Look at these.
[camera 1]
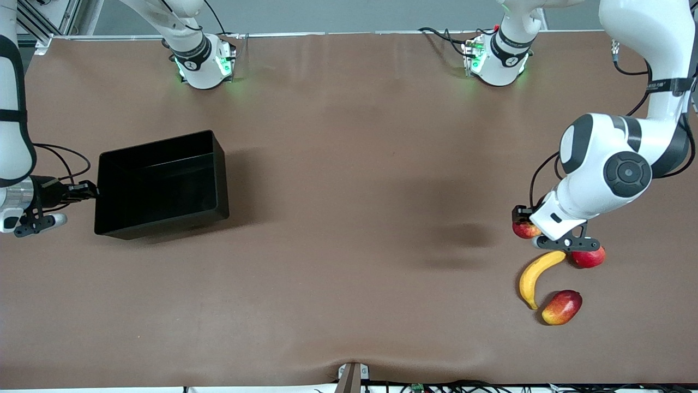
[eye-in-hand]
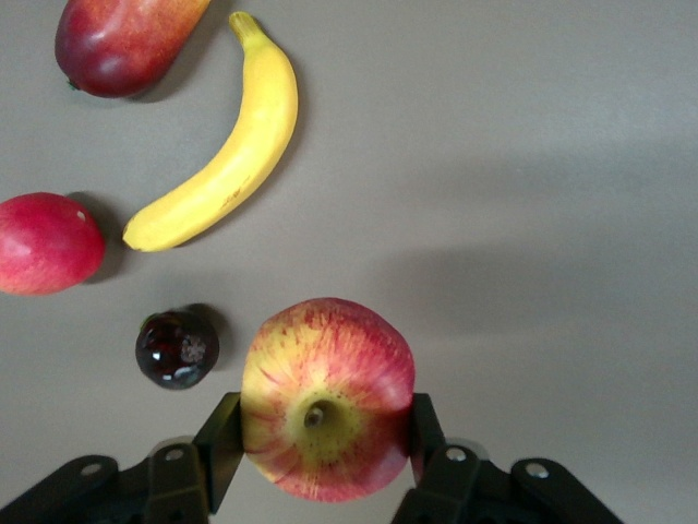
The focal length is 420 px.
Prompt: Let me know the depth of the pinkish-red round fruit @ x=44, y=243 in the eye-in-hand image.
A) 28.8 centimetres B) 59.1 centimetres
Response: A

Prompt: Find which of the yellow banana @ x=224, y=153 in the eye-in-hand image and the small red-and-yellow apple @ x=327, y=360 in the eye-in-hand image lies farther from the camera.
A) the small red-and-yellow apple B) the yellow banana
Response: B

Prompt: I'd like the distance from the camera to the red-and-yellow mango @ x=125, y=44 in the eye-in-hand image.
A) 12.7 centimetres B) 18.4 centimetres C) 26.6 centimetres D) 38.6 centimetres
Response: C

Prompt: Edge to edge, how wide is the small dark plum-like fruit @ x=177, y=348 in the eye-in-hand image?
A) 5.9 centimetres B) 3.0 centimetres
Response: A

